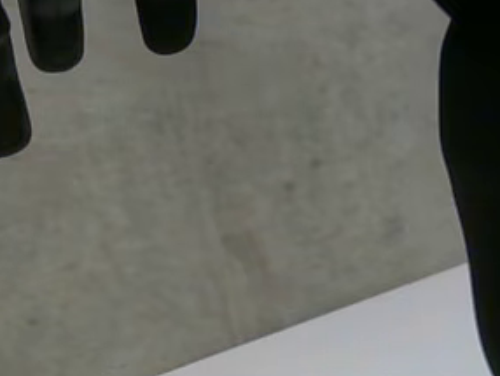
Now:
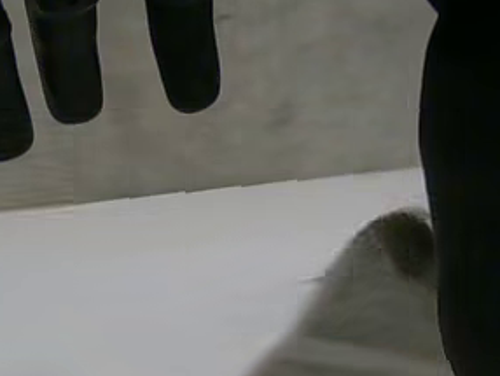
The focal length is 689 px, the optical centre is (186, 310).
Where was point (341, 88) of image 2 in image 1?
[440, 189]
